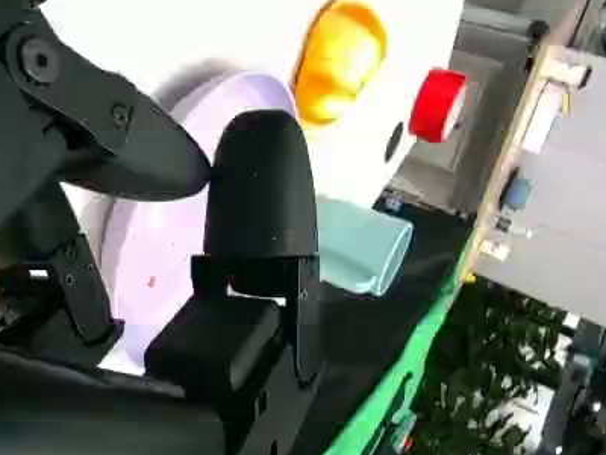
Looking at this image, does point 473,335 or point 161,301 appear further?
point 473,335

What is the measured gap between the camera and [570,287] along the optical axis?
8.376ft

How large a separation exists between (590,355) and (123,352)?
4600mm

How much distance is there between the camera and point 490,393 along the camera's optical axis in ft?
13.400

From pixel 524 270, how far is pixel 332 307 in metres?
1.744

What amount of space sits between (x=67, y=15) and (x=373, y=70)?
0.282 metres

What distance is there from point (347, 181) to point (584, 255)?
80.82 inches

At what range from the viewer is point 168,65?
30.0cm

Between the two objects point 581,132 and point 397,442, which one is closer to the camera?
point 397,442

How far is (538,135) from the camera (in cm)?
213.7

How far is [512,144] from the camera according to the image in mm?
2044

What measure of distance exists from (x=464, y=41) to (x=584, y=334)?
2889mm

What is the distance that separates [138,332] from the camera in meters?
0.358

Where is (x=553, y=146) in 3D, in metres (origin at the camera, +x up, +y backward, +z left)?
(0.283, -2.256, -0.884)

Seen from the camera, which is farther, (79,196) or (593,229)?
(593,229)

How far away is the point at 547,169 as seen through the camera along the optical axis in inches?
90.89

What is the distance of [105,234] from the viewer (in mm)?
288

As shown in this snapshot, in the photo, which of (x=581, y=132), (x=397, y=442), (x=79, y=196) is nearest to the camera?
(x=79, y=196)

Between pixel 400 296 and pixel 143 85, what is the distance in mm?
875

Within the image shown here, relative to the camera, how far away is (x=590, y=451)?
4.384 meters

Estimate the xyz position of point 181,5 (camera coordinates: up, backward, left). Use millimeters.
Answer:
(107, -292, 59)

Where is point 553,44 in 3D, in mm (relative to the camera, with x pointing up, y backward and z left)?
(572, -2026, -783)

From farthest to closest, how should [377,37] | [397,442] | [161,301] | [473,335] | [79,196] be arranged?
[473,335], [397,442], [377,37], [161,301], [79,196]
